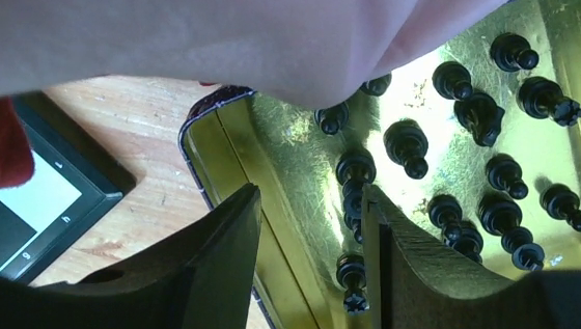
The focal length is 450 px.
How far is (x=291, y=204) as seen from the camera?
0.22 meters

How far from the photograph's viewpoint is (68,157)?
21.1 cm

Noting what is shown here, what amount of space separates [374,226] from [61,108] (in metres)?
0.17

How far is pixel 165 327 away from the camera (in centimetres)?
6.4

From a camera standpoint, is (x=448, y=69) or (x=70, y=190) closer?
(x=448, y=69)

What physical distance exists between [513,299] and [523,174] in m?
0.20

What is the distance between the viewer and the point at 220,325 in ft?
0.31

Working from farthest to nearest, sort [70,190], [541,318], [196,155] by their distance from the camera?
[70,190] > [196,155] > [541,318]

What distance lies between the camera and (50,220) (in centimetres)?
22.4

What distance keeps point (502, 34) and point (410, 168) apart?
2.77 inches

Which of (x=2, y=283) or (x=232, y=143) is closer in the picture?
(x=2, y=283)

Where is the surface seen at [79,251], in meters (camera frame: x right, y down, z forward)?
(-0.112, 0.046, 0.251)

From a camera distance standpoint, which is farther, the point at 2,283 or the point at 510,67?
the point at 510,67

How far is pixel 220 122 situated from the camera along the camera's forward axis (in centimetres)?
20.8

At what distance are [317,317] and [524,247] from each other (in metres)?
0.12

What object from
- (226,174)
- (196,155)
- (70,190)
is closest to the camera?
(196,155)

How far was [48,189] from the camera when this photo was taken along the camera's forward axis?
8.57 inches

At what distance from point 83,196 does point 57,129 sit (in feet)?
0.11

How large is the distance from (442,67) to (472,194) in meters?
0.07

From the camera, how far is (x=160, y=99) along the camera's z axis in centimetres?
21.2

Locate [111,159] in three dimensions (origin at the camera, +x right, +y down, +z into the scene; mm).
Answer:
(-86, -3, 225)

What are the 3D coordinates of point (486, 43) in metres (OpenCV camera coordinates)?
(0.086, -0.053, 0.185)

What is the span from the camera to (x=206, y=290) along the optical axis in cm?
8.4
